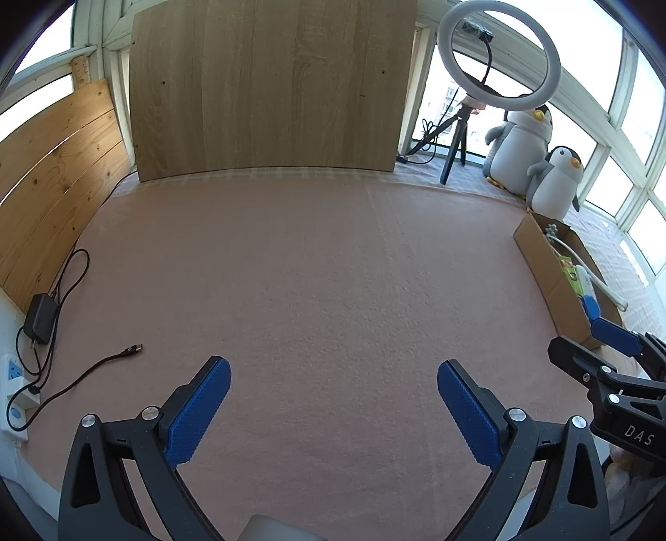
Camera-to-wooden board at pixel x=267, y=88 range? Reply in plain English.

Depth: 34.4 cm.

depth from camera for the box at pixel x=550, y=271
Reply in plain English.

Close to 30.1 cm.

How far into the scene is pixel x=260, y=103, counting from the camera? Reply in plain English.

I'd say 36.3 cm.

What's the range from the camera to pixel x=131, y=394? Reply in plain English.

Close to 18.0 cm.

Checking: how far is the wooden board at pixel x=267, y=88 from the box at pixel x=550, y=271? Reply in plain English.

Approximately 56.7 cm.

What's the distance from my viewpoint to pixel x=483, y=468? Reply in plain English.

That's 17.0 cm.

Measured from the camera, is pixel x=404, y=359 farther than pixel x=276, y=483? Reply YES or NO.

YES

